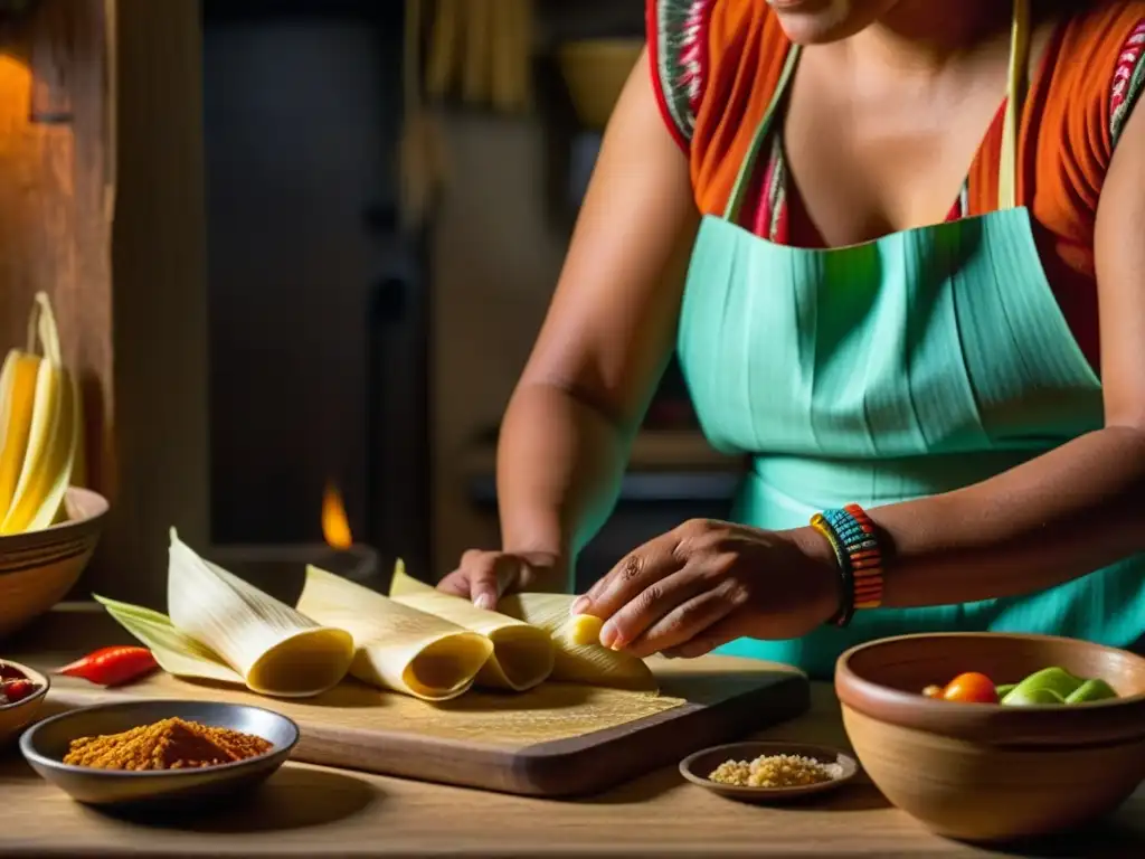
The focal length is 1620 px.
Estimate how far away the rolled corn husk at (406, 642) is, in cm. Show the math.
Edge pixels: (297, 605), (475, 677)
Physical span ~ 17.3 cm
Span in the image = sqrt((475 - 297)**2 + (677 - 605)**2) = 192 px
Depth = focal length * physical span / span in the image = 1620 * 17.3 / 192 = 146.0 cm
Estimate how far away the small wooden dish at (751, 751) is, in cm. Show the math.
Edge pixels: (679, 772), (859, 772)
Physical span ~ 14.0 cm
Span in the image = 859 - 679 = 180 px
Depth = focal length * physical span / span in the image = 1620 * 14.0 / 180 = 126.0 cm
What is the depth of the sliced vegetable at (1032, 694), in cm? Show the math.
Edge pixels: (1000, 699), (1063, 699)
Physical span ~ 4.3 cm
Span in the image = 1063 - 1000 = 63 px
Depth = focal length * physical span / span in the image = 1620 * 4.3 / 63 = 110.6 cm
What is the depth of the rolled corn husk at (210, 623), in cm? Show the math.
Edge pixels: (96, 595), (355, 652)
Physical span ~ 24.5 cm
Span in the image = sqrt((355 - 96)**2 + (652 - 595)**2) = 265 px
Depth = focal length * physical span / span in the image = 1620 * 24.5 / 265 = 149.8 cm
